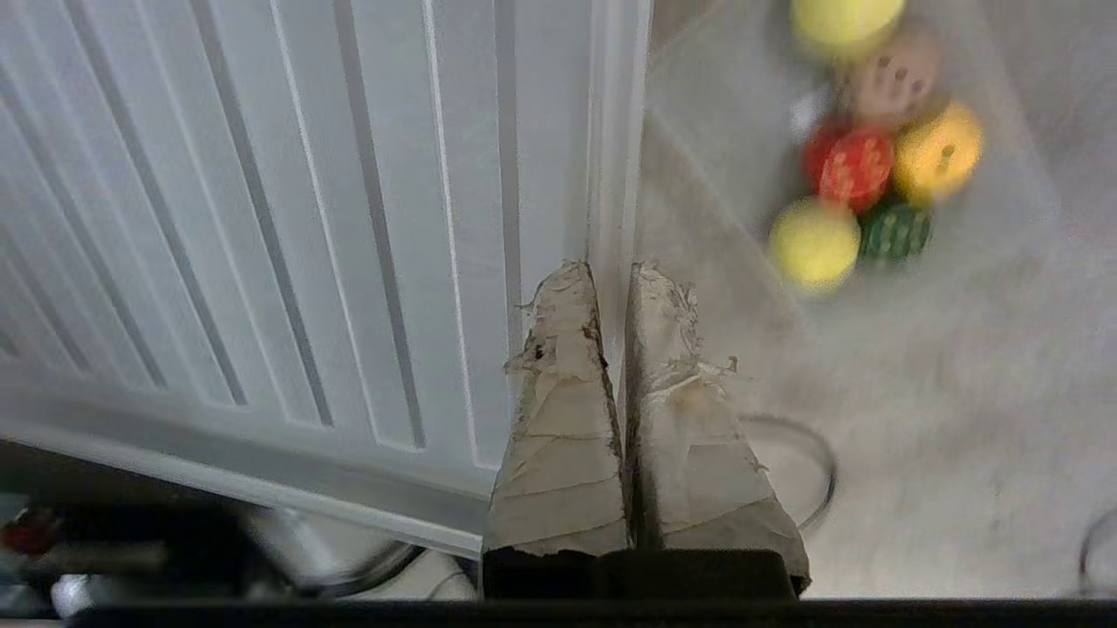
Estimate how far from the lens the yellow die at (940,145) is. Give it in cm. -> 37.4 cm
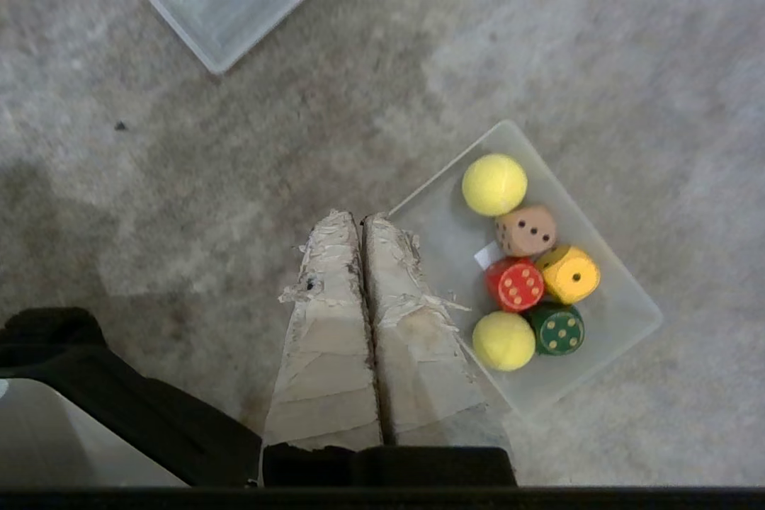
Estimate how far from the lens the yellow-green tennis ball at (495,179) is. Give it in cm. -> 46.0 cm
